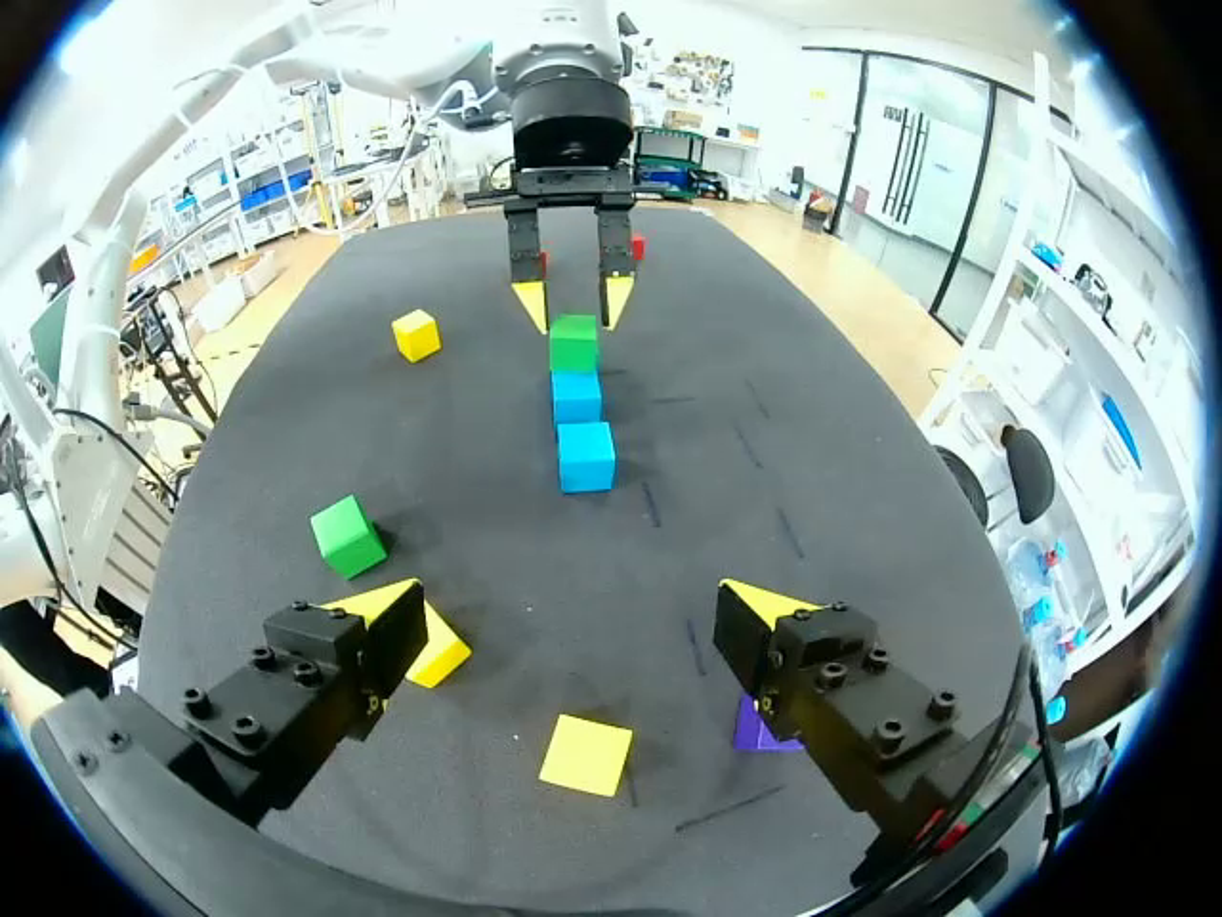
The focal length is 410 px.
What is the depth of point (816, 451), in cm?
27.0
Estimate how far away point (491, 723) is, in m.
0.151
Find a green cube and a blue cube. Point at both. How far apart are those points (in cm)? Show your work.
Green cube: pixel (350, 545), depth ≈ 18.0 cm
Blue cube: pixel (587, 447), depth ≈ 22.6 cm
Offset across the image ≈ 13.3 cm
Depth offset = 22.6 − 18.0 = 4.6 cm
Distance = √(offset across the image² + depth offset²) = √(13.3² + 4.6²) = 14.1 cm
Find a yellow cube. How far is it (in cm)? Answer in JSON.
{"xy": [587, 753], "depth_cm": 12.0}
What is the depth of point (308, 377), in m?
0.310
